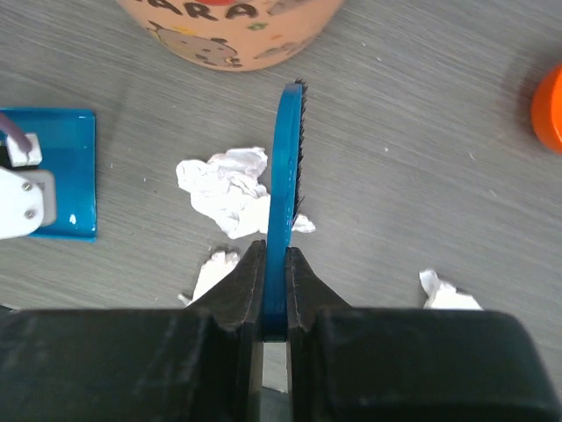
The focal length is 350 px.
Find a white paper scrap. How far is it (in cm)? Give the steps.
Location: (226, 192)
Opposite edges: (219, 154), (235, 238)
Apparent span = √((235 − 219)² + (238 − 154)²) = 86 px
Real span ≈ 8.7 cm
Depth = focal length × real span ÷ apparent span = 350 × 8.7 ÷ 86 = 35.4 cm
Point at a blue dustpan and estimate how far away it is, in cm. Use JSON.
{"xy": [65, 131], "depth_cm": 33.0}
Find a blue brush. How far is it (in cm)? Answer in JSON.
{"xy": [290, 131], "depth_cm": 15.2}
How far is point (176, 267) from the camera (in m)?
0.36
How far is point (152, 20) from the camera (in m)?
0.21
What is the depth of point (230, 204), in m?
0.35
